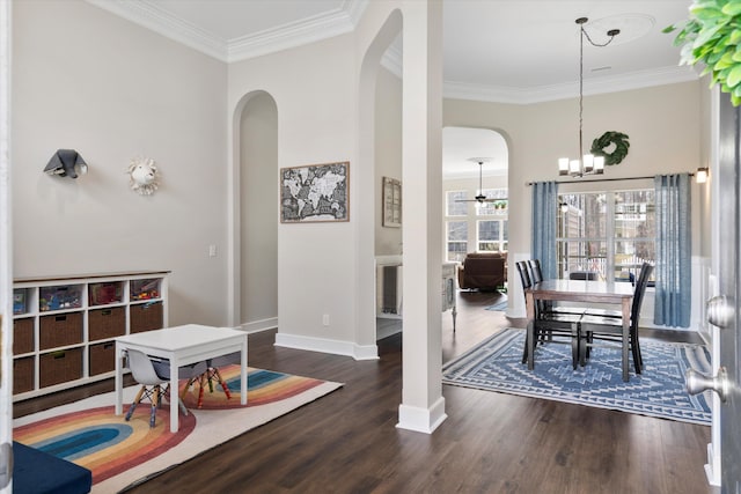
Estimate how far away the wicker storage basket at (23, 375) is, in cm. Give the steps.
Opposite edges: (23, 357), (23, 393)
Actual size ≈ 25.9 cm
Size in pixels = 393 − 357 = 36 px
Focal length ≈ 470 px
Depth = focal length × actual size / size in pixels = 470 × 25.9 / 36 = 338.1 cm
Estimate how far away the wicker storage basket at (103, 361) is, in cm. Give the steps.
Opposite edges: (102, 343), (102, 374)
Actual size ≈ 25.7 cm
Size in pixels = 374 − 343 = 31 px
Depth = focal length × actual size / size in pixels = 470 × 25.7 / 31 = 389.6 cm
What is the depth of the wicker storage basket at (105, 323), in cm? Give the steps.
Opposite edges: (88, 323), (125, 323)
Actual size ≈ 31.4 cm
Size in pixels = 125 − 88 = 37 px
Depth = focal length × actual size / size in pixels = 470 × 31.4 / 37 = 398.9 cm
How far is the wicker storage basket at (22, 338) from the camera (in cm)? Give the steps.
Opposite edges: (23, 318), (23, 353)
Actual size ≈ 25.9 cm
Size in pixels = 353 − 318 = 35 px
Depth = focal length × actual size / size in pixels = 470 × 25.9 / 35 = 347.8 cm
